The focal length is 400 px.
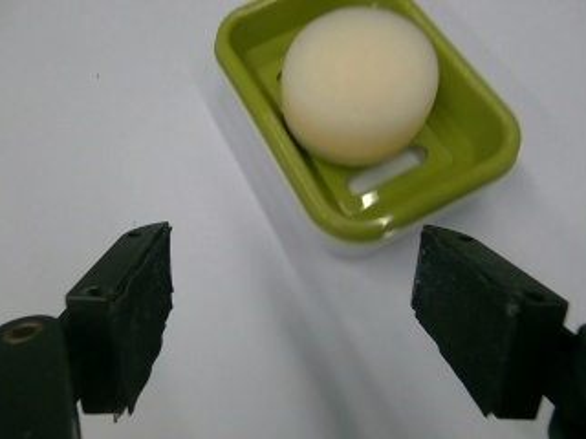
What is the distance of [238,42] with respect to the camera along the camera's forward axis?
195mm

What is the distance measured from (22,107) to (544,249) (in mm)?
283

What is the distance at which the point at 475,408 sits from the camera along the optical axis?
0.163 m

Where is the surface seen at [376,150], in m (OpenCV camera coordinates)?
(0.034, -0.029, 0.171)

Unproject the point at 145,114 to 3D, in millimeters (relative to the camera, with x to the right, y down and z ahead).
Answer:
(-82, -58, 213)

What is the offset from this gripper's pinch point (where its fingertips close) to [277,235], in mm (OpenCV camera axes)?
(-5, 1, 76)

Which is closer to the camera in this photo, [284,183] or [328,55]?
[328,55]

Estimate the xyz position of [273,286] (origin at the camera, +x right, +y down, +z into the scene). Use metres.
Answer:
(-0.009, 0.030, 0.180)

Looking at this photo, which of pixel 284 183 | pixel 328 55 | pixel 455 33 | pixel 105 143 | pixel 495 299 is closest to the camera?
pixel 495 299

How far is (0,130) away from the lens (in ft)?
0.692

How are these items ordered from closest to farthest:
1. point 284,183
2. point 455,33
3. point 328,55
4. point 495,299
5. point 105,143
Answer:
point 495,299
point 328,55
point 284,183
point 105,143
point 455,33

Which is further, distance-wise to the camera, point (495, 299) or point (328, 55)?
point (328, 55)

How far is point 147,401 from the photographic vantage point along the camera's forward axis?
16.3cm

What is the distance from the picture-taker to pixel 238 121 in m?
0.210

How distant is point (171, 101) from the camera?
0.707ft

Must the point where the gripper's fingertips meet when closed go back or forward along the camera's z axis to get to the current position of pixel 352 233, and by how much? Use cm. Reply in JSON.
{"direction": "forward", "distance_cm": 4.3}

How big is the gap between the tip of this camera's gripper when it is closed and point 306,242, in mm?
75

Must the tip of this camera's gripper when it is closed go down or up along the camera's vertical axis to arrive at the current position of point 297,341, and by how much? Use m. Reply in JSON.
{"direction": "down", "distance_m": 0.046}

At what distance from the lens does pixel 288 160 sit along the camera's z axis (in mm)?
164

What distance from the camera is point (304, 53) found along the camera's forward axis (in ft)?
0.552

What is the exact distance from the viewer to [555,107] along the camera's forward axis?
8.42 inches

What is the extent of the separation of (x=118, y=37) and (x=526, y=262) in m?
0.252

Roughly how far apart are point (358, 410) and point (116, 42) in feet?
0.779

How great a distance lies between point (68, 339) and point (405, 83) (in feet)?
0.481

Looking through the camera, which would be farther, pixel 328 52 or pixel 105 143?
pixel 105 143

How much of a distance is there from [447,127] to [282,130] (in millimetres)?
84

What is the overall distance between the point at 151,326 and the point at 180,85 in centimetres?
17.6
